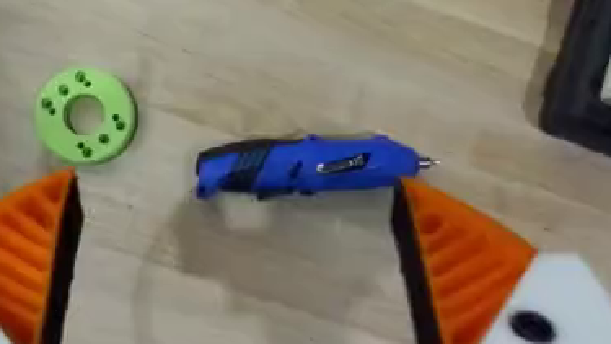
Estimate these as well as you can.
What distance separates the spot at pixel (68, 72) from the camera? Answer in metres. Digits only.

0.513

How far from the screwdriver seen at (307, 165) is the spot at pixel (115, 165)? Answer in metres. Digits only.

0.178

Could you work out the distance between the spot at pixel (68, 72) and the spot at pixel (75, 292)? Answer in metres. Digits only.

0.200

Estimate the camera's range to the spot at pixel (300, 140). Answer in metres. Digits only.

0.538

